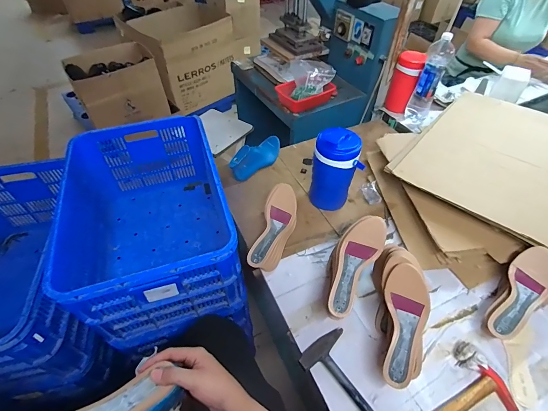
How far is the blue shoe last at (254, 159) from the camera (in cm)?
104.7
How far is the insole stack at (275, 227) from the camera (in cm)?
84.0
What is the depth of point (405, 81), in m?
1.149
